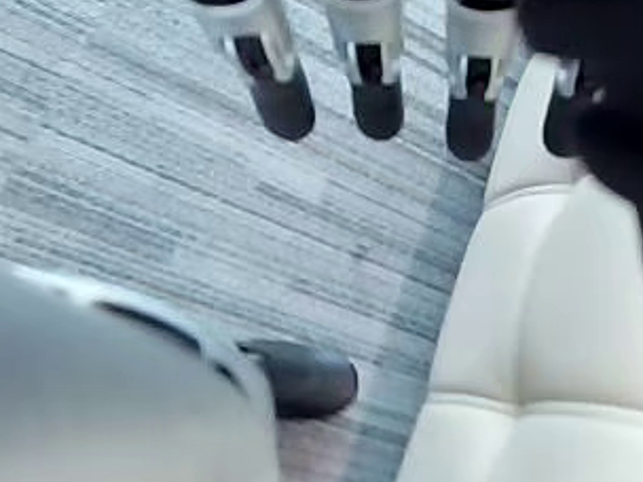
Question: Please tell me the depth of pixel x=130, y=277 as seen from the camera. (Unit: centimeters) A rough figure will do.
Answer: The depth is 58 cm.

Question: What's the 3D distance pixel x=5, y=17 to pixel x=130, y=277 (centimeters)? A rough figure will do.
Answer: Around 24 cm, point to point.

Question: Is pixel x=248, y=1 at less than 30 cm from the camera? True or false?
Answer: true

